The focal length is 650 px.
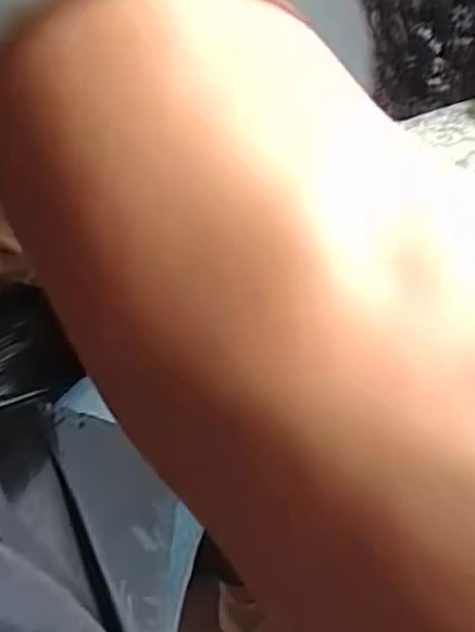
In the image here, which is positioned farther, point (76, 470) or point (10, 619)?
point (76, 470)

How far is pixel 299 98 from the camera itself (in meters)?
0.09

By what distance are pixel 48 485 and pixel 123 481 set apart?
51mm

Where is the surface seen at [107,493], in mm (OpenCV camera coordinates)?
(-89, 120, 446)

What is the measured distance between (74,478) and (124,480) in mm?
34

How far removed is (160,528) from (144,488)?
0.098 ft

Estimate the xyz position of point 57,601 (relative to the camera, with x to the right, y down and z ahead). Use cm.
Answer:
(-7.3, 11.6, 26.9)

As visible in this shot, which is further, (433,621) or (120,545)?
(120,545)

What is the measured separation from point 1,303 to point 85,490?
0.91 metres

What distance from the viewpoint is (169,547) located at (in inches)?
16.76

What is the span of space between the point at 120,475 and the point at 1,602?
20.6 centimetres

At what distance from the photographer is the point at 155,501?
17.54 inches

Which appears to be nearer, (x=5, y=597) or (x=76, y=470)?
(x=5, y=597)

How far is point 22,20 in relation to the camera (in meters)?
0.08

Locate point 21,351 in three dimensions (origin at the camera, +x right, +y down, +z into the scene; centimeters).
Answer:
(-39.6, 6.4, 118.1)

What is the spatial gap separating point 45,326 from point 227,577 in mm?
608

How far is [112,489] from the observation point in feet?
1.47

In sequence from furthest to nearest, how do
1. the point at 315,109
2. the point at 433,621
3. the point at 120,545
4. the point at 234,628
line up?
the point at 234,628 → the point at 120,545 → the point at 315,109 → the point at 433,621

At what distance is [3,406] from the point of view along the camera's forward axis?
1.10 m

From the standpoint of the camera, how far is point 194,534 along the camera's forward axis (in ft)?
1.68

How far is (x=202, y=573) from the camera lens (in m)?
0.81

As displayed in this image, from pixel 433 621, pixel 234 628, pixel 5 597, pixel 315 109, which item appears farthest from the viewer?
pixel 234 628

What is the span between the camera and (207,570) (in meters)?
0.82
